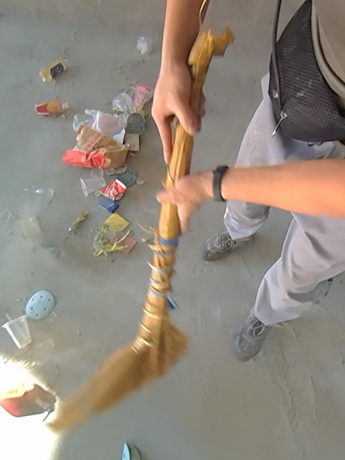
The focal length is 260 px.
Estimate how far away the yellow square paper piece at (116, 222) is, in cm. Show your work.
Opposite edges: (109, 217), (125, 229)
Real size ~ 10.1 cm
Apparent size = sqrt((125 - 109)**2 + (229 - 217)**2) = 20 px
Distance = focal length * real size / apparent size = 260 * 10.1 / 20 = 131.3 cm
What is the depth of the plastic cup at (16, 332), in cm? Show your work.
Opposite edges: (10, 319), (29, 344)
Real size ~ 12.5 cm
Apparent size = sqrt((29 - 10)**2 + (344 - 319)**2) = 31 px
Distance = focal length * real size / apparent size = 260 * 12.5 / 31 = 104.8 cm
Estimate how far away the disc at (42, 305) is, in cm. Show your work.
Opposite edges: (25, 306), (55, 306)
Real size ~ 12.5 cm
Apparent size = 55 - 25 = 30 px
Distance = focal length * real size / apparent size = 260 * 12.5 / 30 = 108.3 cm
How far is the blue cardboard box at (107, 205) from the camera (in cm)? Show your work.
Opposite edges: (101, 198), (116, 209)
Real size ~ 9.6 cm
Apparent size = sqrt((116 - 101)**2 + (209 - 198)**2) = 19 px
Distance = focal length * real size / apparent size = 260 * 9.6 / 19 = 131.4 cm
